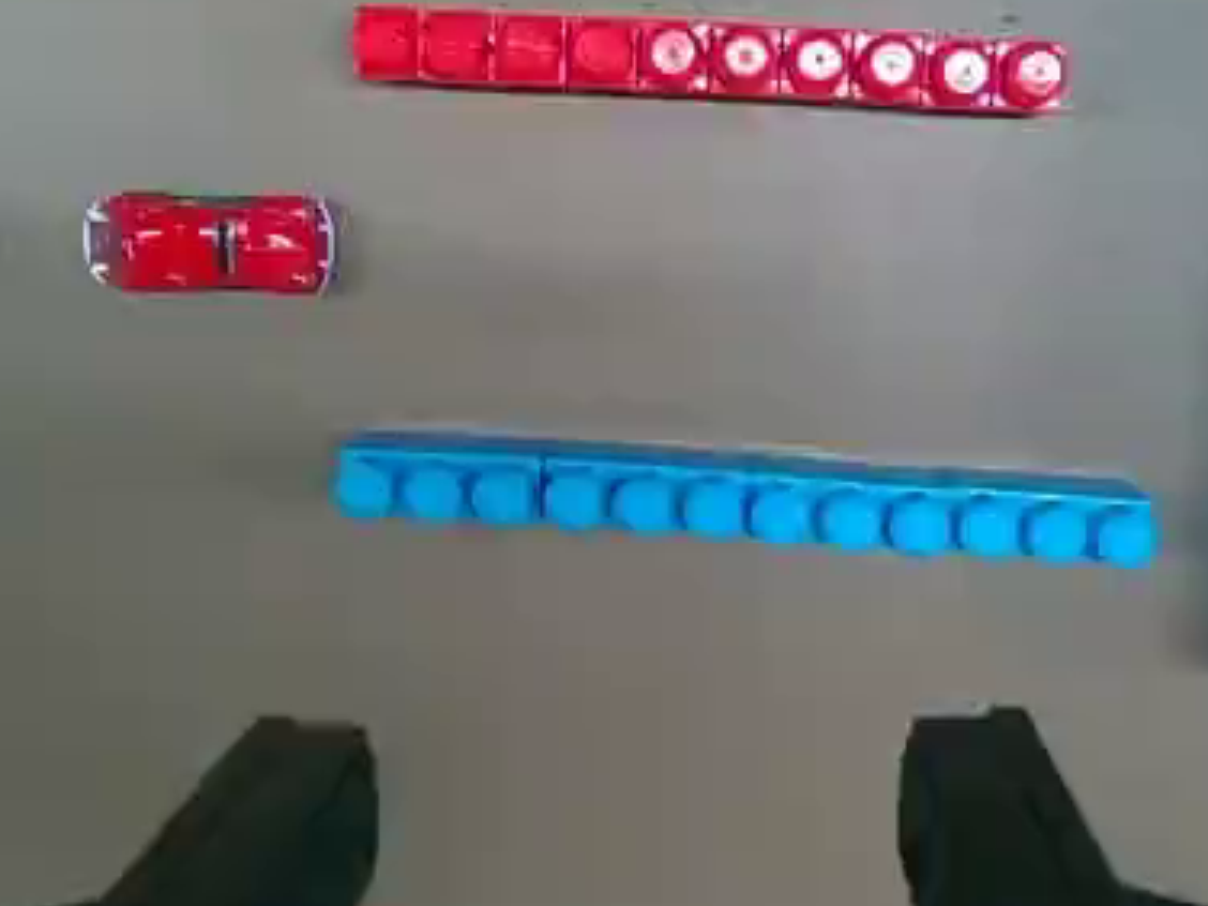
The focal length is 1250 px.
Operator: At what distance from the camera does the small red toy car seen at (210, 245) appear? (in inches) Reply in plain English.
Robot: The distance from the camera to the small red toy car seen at (210, 245) is 22.1 in.
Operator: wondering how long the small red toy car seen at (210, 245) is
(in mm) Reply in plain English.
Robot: Tip to tip, the small red toy car seen at (210, 245) measures about 121 mm.
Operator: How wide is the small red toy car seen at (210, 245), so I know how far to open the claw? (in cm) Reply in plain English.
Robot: For the small red toy car seen at (210, 245), the width is 4.2 cm.
